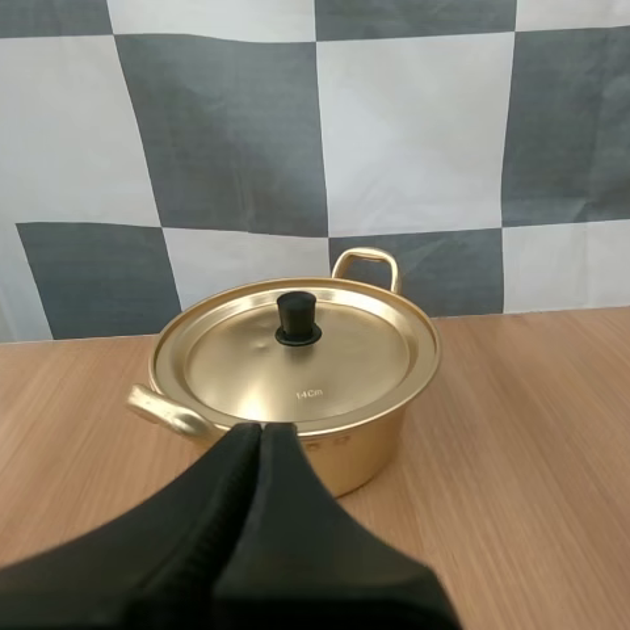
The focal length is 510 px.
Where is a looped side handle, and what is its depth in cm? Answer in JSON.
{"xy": [373, 255], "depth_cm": 37.1}
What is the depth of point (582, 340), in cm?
42.1
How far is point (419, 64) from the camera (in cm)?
40.9
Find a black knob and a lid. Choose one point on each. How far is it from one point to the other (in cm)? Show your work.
Black knob: pixel (298, 331), depth: about 29.8 cm
Lid: pixel (320, 355), depth: about 29.1 cm
Offset across the image: about 1.8 cm
Depth offset = 29.8 - 29.1 = 0.7 cm
Total distance = sqrt(offset across the image^2 + depth offset^2) = sqrt(1.8^2 + 0.7^2) = 1.9 cm
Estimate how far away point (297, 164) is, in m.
0.43
